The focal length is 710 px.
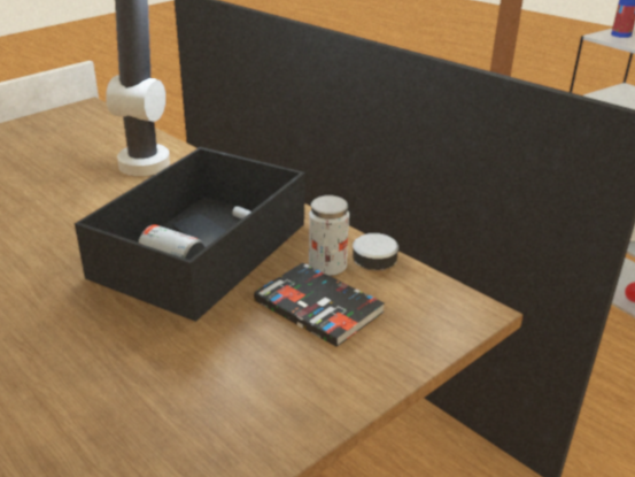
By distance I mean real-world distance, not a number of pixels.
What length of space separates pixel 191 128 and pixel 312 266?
1256 millimetres

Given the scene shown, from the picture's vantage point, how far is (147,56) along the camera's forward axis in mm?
1580

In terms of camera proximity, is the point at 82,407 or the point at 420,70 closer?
the point at 82,407

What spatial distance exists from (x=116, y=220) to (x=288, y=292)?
36.7 centimetres

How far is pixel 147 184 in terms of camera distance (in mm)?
1388

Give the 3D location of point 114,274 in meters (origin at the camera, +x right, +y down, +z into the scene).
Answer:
(-0.364, 0.064, 1.249)

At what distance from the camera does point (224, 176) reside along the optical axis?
1.52 metres

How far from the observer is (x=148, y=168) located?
166.0cm

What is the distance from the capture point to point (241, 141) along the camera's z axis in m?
2.23

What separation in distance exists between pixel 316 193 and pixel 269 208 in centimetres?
73.6

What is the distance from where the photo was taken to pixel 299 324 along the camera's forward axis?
3.914 feet

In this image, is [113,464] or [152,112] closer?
[113,464]

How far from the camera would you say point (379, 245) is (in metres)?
1.35

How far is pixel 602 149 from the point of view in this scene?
139.2 centimetres

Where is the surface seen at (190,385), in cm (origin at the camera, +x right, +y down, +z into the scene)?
(-19.3, 22.3, 106.4)

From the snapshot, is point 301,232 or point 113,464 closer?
point 113,464

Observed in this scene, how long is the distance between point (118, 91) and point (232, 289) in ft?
1.98
